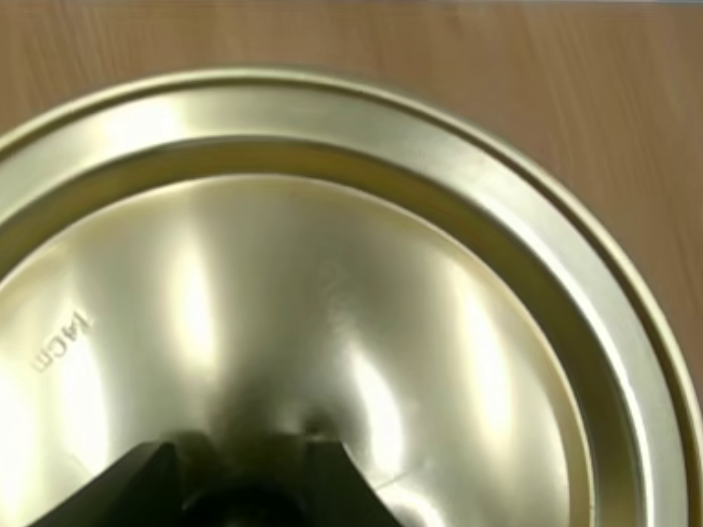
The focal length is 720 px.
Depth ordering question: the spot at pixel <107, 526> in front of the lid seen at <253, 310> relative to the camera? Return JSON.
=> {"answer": true}
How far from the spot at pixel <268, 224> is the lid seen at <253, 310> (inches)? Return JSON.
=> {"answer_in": 0.7}
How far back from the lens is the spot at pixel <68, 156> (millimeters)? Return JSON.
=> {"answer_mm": 145}
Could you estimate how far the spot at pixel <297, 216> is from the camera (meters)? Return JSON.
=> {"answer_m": 0.156}
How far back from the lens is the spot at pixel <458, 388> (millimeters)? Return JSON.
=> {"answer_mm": 158}
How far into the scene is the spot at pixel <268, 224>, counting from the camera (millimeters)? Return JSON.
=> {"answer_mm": 155}
